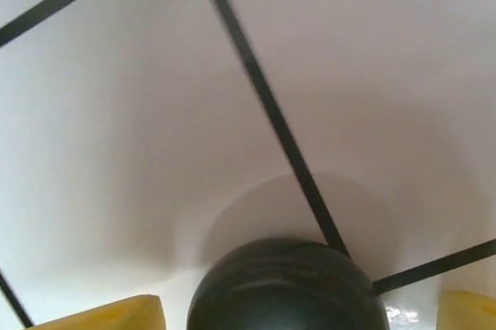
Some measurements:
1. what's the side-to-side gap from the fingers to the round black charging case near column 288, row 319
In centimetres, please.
0.3 to the left
